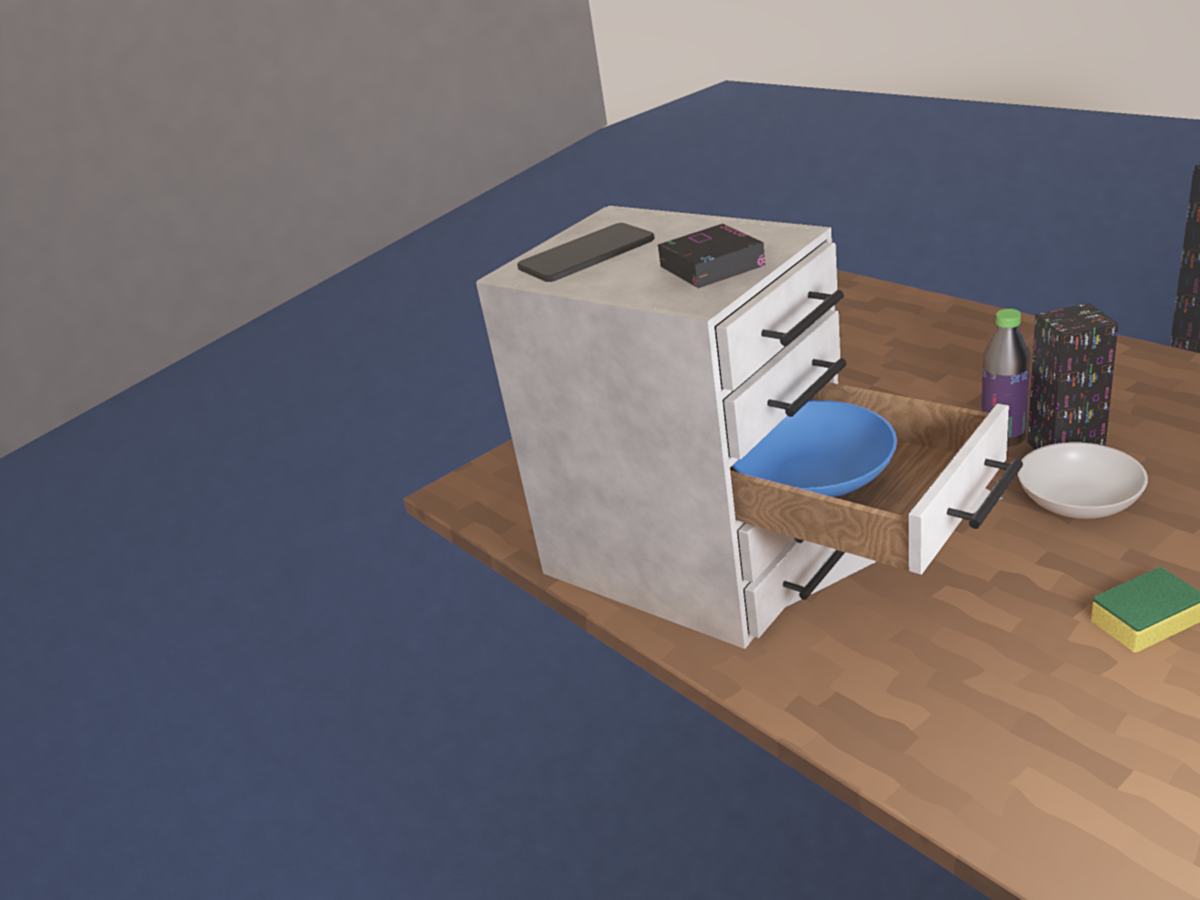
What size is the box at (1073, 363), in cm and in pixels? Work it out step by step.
True size ~ 17.9 cm
Edges: (1069, 442), (1077, 305)
Size in pixels = sqrt((1077 - 1069)**2 + (442 - 305)**2) = 137 px
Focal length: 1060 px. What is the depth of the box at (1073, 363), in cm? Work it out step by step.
Distance = focal length * true size / size in pixels = 1060 * 17.9 / 137 = 138.5 cm
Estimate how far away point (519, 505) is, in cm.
154.3
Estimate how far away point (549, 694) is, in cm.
242.0
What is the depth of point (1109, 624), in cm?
113.8
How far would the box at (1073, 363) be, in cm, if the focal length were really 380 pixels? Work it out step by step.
Distance = focal length * true size / size in pixels = 380 * 17.9 / 137 = 49.6 cm
